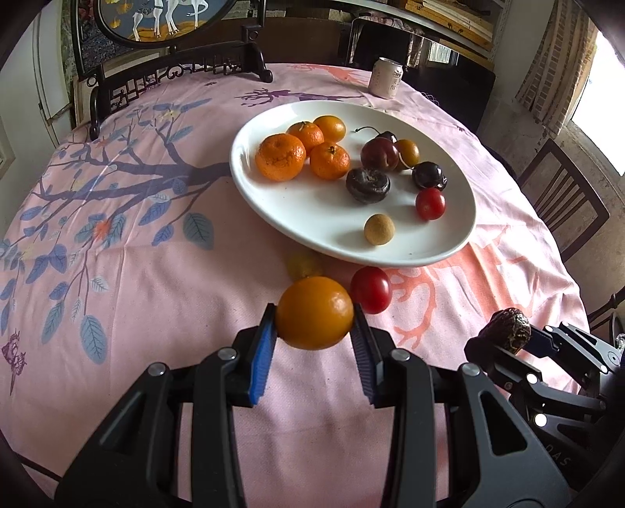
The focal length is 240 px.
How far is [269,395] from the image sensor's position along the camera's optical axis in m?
0.121

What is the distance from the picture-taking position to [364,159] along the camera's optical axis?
22.6 cm

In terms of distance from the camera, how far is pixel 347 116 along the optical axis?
0.938 feet

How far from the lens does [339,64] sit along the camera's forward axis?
0.901m

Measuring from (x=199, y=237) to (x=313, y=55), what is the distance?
1129mm

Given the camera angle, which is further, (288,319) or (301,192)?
(301,192)

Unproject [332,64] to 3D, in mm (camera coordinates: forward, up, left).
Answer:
(899, 874, -97)

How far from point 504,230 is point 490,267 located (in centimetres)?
8.3

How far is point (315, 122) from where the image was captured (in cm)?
23.8

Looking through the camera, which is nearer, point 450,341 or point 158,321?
point 158,321

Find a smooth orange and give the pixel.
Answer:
(314, 319)

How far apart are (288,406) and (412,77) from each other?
265.8cm

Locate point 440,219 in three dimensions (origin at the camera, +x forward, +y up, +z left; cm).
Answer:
(21.4, 2.8, -12.7)

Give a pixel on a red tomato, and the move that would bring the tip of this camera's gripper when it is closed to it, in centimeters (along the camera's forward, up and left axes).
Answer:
(371, 290), offset (1.6, 0.8, -3.8)

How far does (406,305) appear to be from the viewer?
169 mm

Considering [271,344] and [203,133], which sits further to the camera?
[203,133]

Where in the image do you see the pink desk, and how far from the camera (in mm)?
(156, 312), 137 mm

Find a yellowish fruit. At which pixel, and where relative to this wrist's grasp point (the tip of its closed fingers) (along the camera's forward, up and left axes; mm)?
(304,265), offset (23, 24, 5)

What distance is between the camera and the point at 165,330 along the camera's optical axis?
13.2cm

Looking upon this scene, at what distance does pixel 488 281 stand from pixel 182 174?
329 millimetres

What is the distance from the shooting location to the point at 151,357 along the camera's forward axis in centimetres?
11.9
